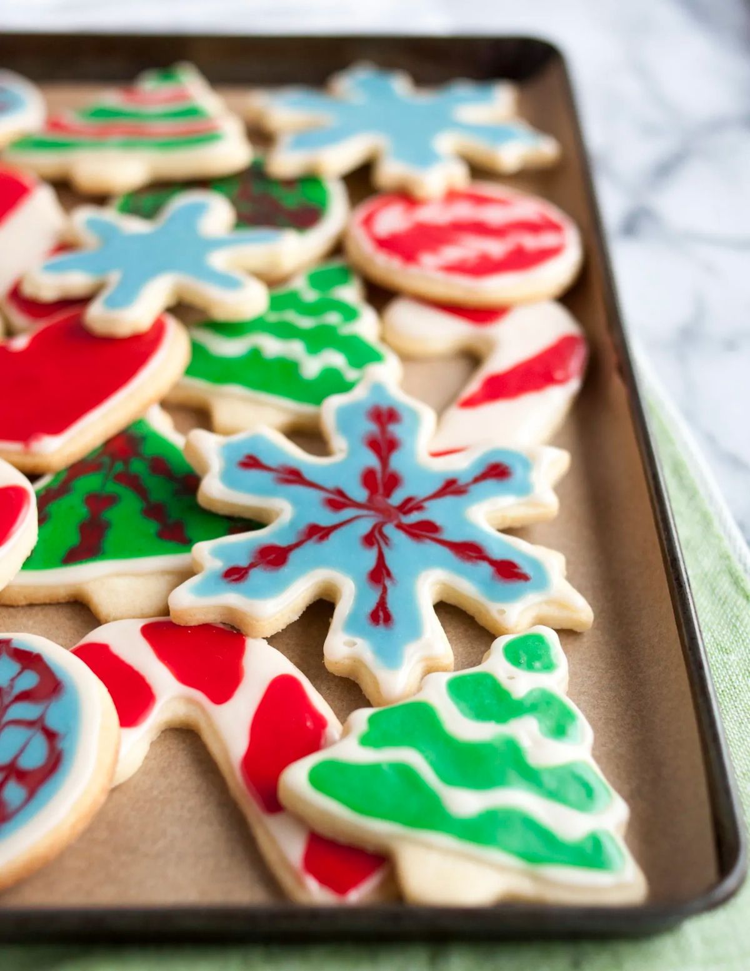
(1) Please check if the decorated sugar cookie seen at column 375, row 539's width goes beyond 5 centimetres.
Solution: Yes
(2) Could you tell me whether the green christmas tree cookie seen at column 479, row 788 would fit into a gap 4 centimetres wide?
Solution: No
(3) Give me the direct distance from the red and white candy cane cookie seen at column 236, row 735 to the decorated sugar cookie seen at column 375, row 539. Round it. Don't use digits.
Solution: Six centimetres
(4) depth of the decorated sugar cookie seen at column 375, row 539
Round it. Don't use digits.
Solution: Thirty-nine centimetres
